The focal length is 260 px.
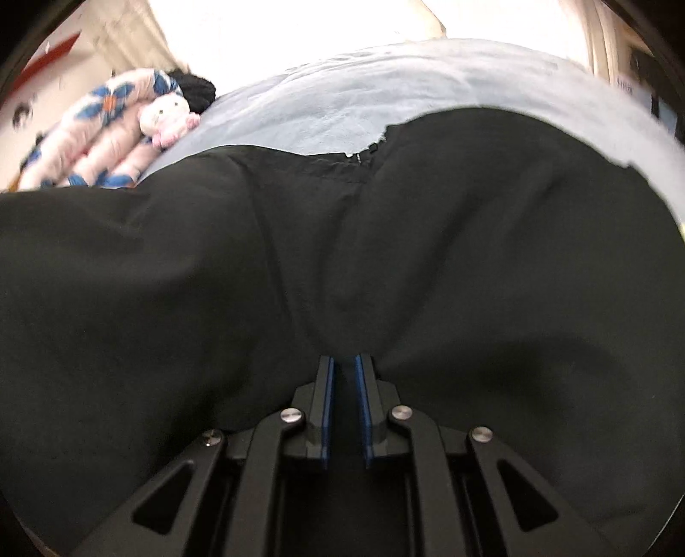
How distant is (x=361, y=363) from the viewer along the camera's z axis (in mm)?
107

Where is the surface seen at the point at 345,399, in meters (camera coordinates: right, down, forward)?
(0.001, 0.045, 0.106)

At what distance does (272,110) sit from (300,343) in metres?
0.44

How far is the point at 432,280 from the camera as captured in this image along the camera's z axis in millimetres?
115

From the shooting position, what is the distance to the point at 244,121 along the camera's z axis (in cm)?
39.7

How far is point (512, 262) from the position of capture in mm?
101

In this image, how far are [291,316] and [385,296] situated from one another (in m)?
0.05

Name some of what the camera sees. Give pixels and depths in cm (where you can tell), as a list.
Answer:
- black cloth (213,279)
- pink plush toy (165,117): 49.1 cm
- flowered quilt (89,142)

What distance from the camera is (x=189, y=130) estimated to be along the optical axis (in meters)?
0.55

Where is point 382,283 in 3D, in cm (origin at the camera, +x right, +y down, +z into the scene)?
(1.8, -0.5, 12.3)

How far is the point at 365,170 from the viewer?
167mm

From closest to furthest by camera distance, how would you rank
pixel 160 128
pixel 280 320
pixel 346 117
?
pixel 280 320 < pixel 346 117 < pixel 160 128

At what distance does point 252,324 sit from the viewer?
0.405ft

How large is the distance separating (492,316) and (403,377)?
0.151 feet

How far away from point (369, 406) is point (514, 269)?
8.6 centimetres

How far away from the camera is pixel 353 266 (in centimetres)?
13.3

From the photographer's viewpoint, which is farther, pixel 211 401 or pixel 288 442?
pixel 211 401

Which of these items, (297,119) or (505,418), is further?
(297,119)
